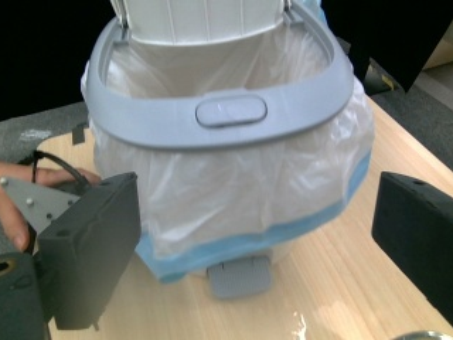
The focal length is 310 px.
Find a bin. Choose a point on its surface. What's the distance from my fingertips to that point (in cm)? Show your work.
Where the fingertips would meet: pixel (252, 193), depth ≈ 11.2 cm
Bin: pixel (227, 176), depth ≈ 18.7 cm
Forward = object depth - fingertip depth = 18.7 - 11.2 = 7.5 cm
Right of the fingertips ≈ -1.0 cm
Down from the fingertips ≈ -0.5 cm
Total distance = √(forward² + right² + down²) = √(7.5² + (-1.0)² + (-0.5)²) = 7.6 cm
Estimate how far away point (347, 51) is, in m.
1.727
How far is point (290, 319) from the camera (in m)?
0.336
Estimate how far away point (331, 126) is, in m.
0.189
